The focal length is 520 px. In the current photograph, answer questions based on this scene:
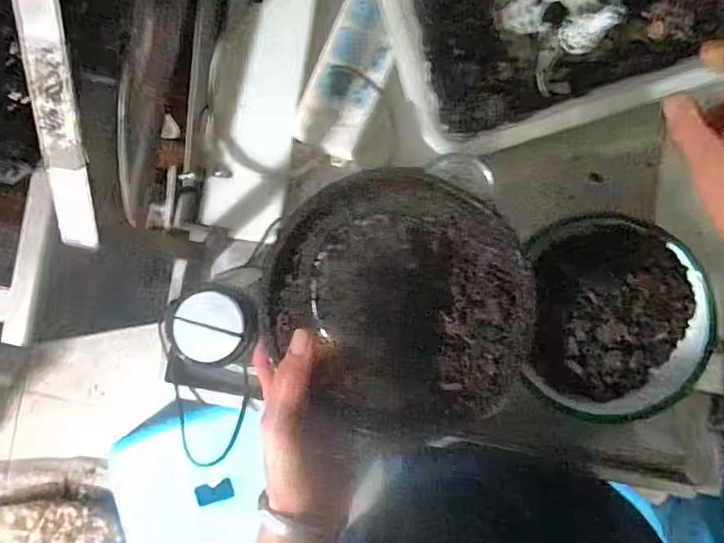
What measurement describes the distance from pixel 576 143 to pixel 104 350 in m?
1.23

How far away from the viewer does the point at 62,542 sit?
1.25 meters

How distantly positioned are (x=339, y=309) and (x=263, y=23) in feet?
1.20

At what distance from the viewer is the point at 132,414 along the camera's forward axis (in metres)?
1.37

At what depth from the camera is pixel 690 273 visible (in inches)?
18.40

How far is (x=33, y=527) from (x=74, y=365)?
39.8 centimetres

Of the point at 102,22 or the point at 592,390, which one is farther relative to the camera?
the point at 102,22

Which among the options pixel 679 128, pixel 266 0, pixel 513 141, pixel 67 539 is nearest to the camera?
pixel 679 128

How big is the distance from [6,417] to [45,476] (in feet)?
0.66

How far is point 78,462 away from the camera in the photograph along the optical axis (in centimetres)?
133.8

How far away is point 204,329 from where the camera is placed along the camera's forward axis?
442mm

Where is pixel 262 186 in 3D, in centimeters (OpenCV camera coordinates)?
(-11.1, -9.5, 58.0)

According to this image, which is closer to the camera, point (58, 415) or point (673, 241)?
point (673, 241)

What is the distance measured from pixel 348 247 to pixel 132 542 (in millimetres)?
1162

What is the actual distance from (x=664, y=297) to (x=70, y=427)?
1.37 metres

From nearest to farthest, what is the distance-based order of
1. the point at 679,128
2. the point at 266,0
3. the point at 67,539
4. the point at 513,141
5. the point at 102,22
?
the point at 679,128 < the point at 513,141 < the point at 102,22 < the point at 266,0 < the point at 67,539

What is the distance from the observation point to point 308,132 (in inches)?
22.22

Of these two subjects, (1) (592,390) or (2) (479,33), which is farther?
(2) (479,33)

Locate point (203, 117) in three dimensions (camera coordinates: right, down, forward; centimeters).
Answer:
(-17.4, -17.0, 57.4)

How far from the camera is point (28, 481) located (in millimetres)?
1314

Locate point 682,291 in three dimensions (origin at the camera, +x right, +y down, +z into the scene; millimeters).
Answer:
(291, 18, 471)

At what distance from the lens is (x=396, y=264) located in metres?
0.43

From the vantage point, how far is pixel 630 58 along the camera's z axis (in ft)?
1.70
